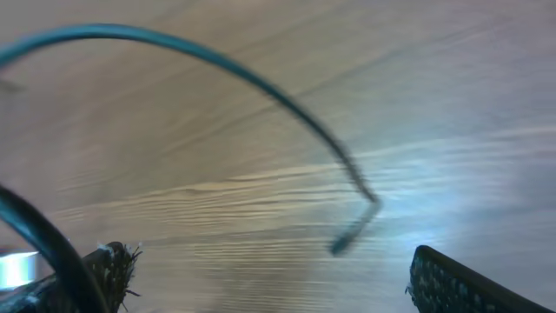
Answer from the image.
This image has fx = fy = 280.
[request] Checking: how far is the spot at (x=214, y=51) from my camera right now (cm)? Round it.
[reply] 47
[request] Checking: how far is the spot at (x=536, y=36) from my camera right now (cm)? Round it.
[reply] 27
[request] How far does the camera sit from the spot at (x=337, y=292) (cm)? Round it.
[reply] 28
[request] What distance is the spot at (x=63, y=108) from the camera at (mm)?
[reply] 650
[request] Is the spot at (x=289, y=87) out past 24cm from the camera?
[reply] Yes.
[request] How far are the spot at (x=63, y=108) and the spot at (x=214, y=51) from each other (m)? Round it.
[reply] 0.43
